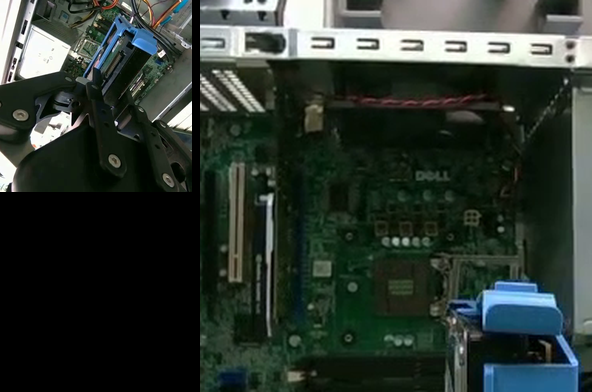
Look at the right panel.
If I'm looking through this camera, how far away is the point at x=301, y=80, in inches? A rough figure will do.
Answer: 14in
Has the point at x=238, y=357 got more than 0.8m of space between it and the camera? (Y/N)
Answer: N
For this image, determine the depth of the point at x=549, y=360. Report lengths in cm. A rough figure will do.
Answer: 12cm
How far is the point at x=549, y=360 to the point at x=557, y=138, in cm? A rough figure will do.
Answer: 25cm
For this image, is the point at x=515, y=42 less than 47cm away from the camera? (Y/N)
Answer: Y
